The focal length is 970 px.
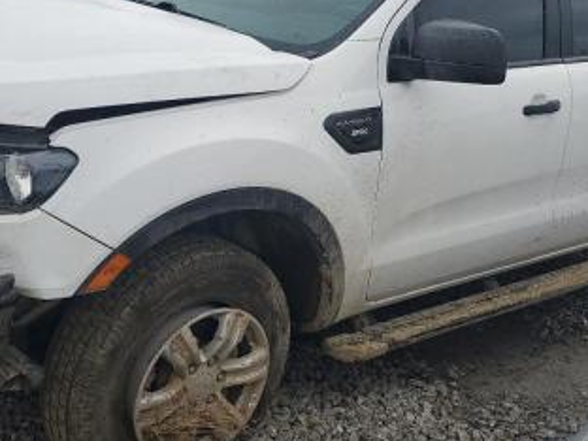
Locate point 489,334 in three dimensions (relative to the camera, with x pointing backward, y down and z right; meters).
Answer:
(-4.66, 0.54, 0.93)

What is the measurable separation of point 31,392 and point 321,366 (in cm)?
117

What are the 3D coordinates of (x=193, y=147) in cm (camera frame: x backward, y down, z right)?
(-268, -20, -28)

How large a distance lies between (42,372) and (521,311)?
119 inches

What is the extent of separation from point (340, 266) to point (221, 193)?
0.61 metres

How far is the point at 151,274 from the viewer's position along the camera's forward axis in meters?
2.72

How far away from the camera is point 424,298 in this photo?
4610 millimetres

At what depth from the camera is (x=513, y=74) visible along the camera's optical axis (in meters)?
3.71

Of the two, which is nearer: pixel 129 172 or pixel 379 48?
pixel 129 172

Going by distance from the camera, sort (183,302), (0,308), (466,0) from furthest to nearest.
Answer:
1. (466,0)
2. (183,302)
3. (0,308)

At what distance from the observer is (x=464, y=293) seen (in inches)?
177

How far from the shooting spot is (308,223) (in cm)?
306

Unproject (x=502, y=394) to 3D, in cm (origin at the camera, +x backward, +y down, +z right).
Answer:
(-401, 71, 85)

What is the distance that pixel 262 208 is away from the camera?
2913mm

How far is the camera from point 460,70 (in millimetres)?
3111

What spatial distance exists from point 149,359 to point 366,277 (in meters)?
0.91

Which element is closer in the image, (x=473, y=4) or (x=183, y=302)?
(x=183, y=302)

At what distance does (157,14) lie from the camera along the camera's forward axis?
3220 millimetres

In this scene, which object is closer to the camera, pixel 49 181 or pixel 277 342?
pixel 49 181

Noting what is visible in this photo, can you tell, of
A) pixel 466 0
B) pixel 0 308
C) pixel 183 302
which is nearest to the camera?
pixel 0 308

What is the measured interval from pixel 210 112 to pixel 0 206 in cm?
66

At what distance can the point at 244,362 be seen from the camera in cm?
303

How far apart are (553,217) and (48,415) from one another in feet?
7.49
